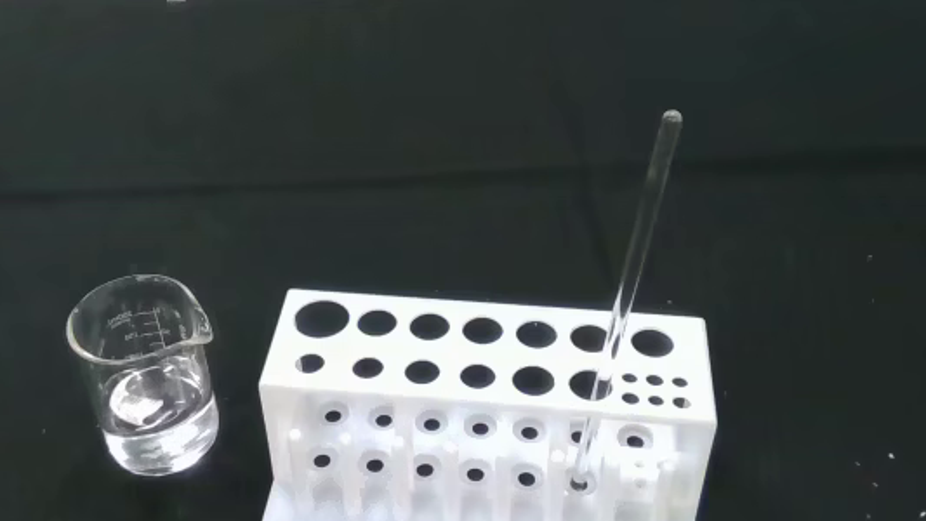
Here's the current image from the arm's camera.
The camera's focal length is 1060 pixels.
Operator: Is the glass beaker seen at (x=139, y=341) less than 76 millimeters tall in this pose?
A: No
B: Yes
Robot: A
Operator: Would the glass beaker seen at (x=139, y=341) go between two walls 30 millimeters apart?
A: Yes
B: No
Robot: B
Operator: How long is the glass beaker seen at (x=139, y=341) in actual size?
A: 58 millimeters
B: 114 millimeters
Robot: B
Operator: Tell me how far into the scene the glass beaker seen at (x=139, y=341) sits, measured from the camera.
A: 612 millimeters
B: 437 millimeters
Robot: A
